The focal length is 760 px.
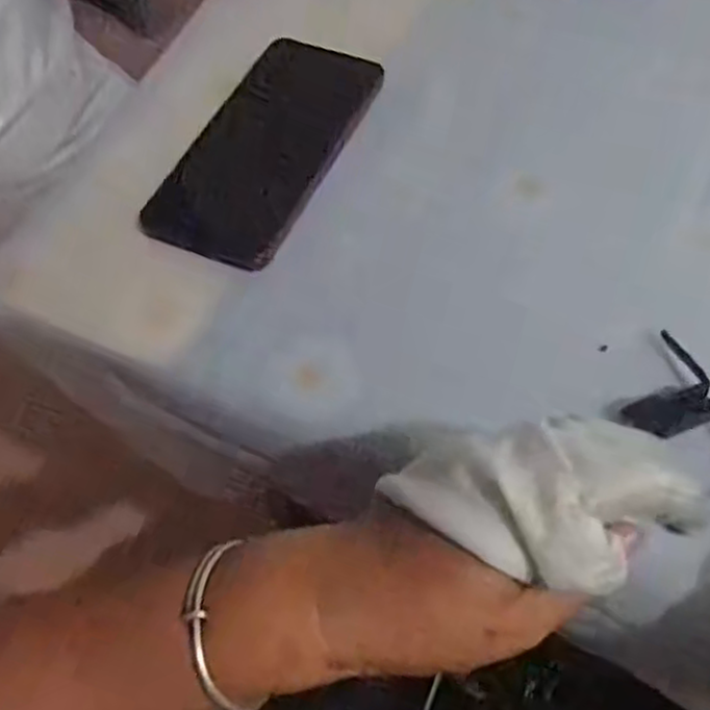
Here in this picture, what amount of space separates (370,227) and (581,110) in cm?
14.8

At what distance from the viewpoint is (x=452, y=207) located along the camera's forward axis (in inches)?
16.64

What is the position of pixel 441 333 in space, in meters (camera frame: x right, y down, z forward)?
(0.045, -0.011, 0.394)

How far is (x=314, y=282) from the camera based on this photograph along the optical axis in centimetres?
40.3

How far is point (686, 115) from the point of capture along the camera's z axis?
1.478ft

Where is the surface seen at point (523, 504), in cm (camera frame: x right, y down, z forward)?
(5.2, 4.6, 23.3)

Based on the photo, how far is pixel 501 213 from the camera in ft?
1.387

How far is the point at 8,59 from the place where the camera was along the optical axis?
908mm

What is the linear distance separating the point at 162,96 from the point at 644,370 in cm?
31.6

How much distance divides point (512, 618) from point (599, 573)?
0.034 metres

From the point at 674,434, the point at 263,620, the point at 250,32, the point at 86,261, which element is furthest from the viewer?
the point at 250,32

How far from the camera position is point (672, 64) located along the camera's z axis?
479 mm

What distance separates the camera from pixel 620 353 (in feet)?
1.247

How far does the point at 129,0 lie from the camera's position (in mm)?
1367

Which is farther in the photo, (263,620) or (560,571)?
(263,620)

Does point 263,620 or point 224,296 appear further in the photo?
point 224,296

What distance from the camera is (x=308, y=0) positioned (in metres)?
0.506

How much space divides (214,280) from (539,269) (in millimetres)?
172

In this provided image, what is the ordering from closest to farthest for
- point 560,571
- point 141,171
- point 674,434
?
point 560,571 < point 674,434 < point 141,171

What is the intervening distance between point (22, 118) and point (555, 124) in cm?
73.8

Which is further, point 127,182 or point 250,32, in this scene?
point 250,32

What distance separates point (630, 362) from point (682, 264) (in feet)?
0.220

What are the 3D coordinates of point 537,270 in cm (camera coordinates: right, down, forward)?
(9.8, -4.5, 40.8)
